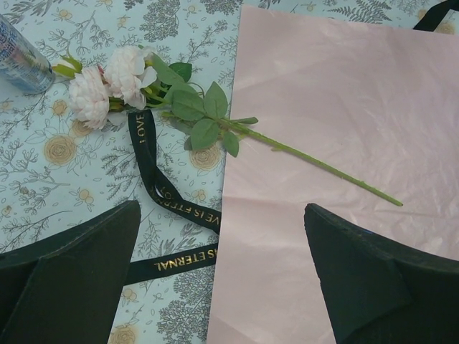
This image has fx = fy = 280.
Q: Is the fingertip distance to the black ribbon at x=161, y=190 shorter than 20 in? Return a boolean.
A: true
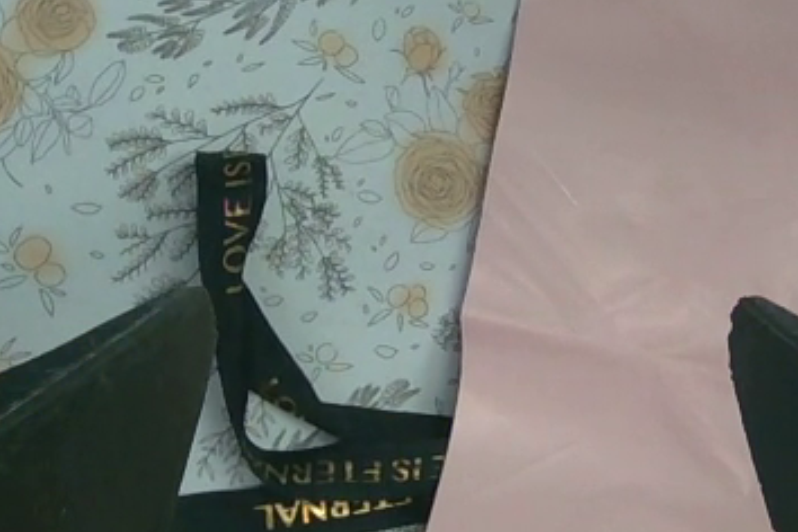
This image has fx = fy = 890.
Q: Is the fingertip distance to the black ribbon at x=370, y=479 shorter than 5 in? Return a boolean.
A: false
